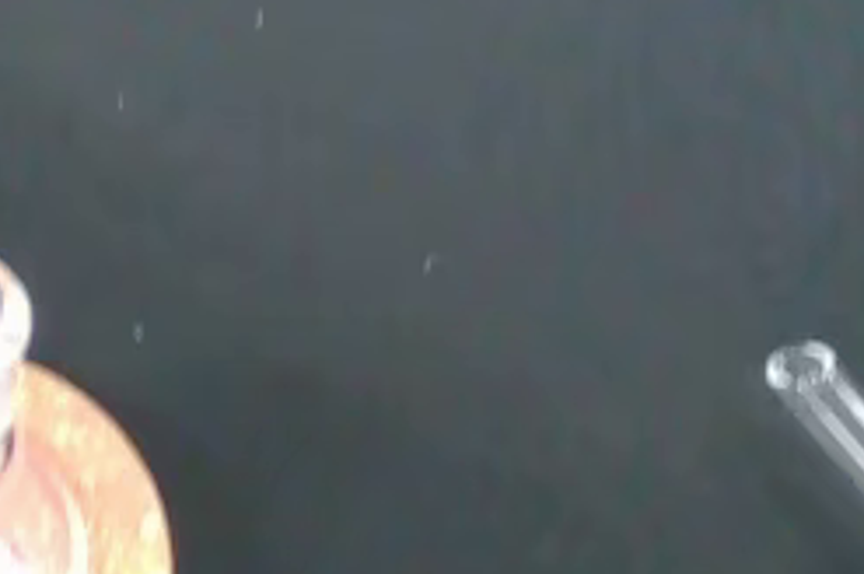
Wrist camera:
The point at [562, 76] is 0.00 metres above the work surface.
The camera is 0.36 metres above the work surface.
